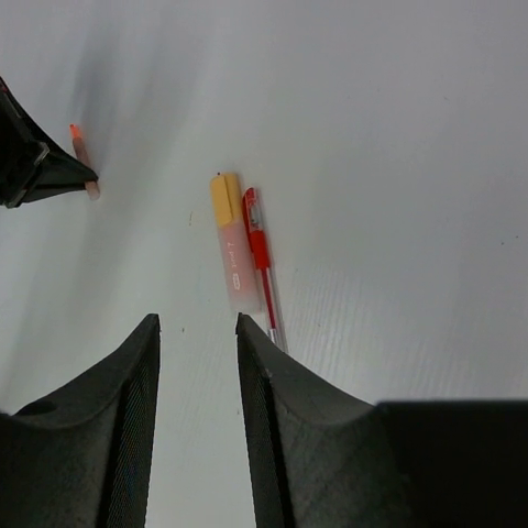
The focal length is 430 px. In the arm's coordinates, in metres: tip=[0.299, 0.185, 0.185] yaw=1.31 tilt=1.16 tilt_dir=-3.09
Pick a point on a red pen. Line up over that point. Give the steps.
Red pen: pixel (251, 202)
Going straight down, the gripper lands at: (345, 336)
Offset right in the image ≈ -0.064 m
Offset up in the image ≈ 0.105 m
Image right, in the arm's axes = (cos(yaw), sin(yaw)) = (cos(1.31), sin(1.31)) = (0.258, 0.966)
Image up, in the arm's axes = (-sin(yaw), cos(yaw)) = (-0.966, 0.258)
Move = offset right × image right + offset up × image up = -0.064 × (0.258, 0.966) + 0.105 × (-0.966, 0.258) = (-0.118, -0.035) m
Goal = tip + move = (0.299, 0.185) + (-0.118, -0.035) = (0.181, 0.150) m
Length of the move = √((-0.118)² + (-0.035)²) = 0.123 m
Lined up to begin with (within 0.02 m)? 0.123 ≥ 0.02, so no
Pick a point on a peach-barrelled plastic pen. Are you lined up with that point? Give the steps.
Peach-barrelled plastic pen: pixel (77, 136)
Going straight down, the gripper lands at: (345, 336)
Offset right in the image ≈ -0.276 m
Offset up in the image ≈ 0.224 m
Image right, in the arm's axes = (cos(yaw), sin(yaw)) = (cos(1.31), sin(1.31)) = (0.258, 0.966)
Image up, in the arm's axes = (-sin(yaw), cos(yaw)) = (-0.966, 0.258)
Move = offset right × image right + offset up × image up = -0.276 × (0.258, 0.966) + 0.224 × (-0.966, 0.258) = (-0.288, -0.209) m
Goal = tip + move = (0.299, 0.185) + (-0.288, -0.209) = (0.011, -0.024) m
Length of the move = √((-0.288)² + (-0.209)²) = 0.356 m
Lined up (within 0.02 m)? 0.356 ≥ 0.02, so no
